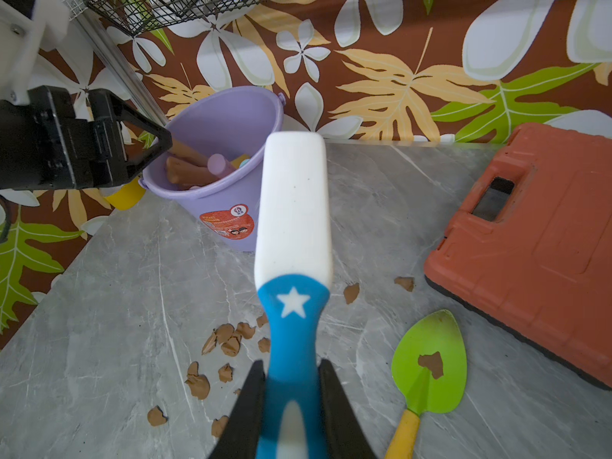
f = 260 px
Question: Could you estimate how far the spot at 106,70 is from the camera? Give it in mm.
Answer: 596 mm

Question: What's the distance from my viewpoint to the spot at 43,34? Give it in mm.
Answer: 185 mm

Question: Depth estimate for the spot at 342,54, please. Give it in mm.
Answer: 443 mm

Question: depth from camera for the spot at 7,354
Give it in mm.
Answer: 453 mm

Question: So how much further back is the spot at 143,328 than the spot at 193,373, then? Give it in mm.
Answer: 58 mm

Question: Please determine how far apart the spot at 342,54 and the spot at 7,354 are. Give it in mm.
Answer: 810 mm

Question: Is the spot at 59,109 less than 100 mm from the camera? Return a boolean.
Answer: false

